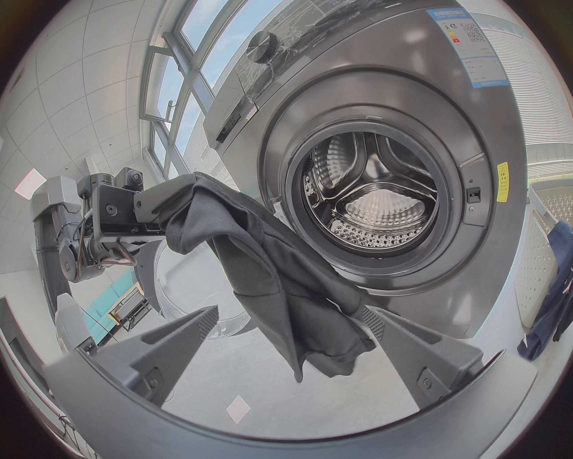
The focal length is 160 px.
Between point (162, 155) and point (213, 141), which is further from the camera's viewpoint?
point (162, 155)

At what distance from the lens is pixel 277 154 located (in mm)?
293

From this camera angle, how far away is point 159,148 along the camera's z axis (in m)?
2.447

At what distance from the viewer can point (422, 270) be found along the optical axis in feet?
0.775

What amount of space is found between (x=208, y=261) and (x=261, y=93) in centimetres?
35.3

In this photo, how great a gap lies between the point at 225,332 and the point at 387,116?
511mm

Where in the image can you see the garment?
[268, 275]

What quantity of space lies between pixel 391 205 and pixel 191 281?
650 mm

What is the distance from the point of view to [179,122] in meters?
1.584

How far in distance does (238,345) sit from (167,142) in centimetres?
304.8

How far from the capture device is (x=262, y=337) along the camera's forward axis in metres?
0.652

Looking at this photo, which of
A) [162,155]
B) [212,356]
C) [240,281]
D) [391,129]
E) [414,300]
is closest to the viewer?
[240,281]

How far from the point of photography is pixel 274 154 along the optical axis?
0.974ft

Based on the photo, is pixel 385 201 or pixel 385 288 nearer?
pixel 385 288

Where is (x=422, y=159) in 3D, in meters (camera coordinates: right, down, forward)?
(0.177, -0.091, 0.152)

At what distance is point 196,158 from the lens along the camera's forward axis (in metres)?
1.893

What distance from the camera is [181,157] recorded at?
84.50 inches

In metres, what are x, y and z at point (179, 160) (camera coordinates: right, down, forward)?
(-1.799, -1.145, 2.131)
